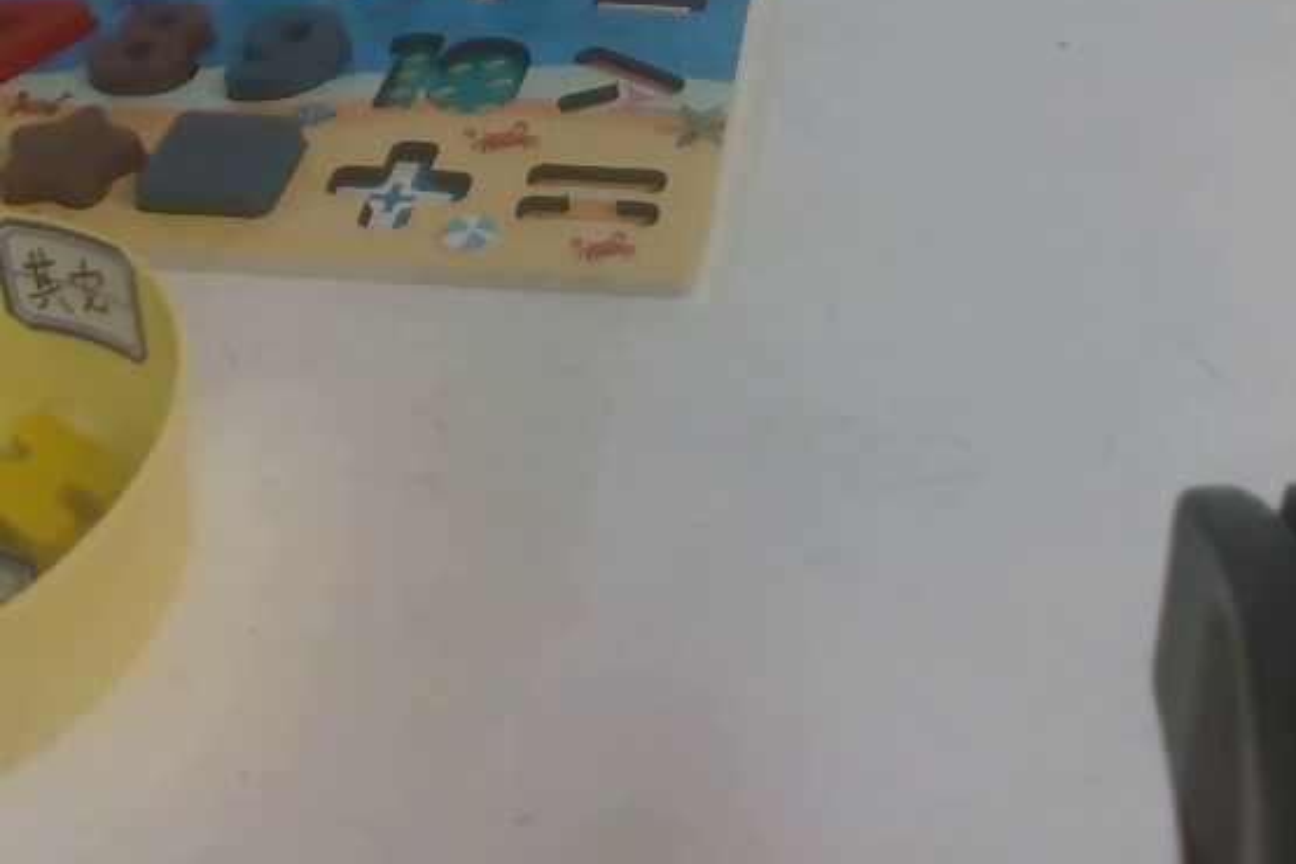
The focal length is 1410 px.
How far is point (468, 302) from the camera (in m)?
0.330
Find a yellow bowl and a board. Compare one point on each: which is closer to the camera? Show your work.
Yellow bowl: pixel (110, 332), depth ~ 28.2 cm
Board: pixel (521, 117), depth ~ 37.6 cm
Depths: 28.2 < 37.6
Closer to the camera: yellow bowl
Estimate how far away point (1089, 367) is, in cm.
30.9
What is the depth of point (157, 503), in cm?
24.0
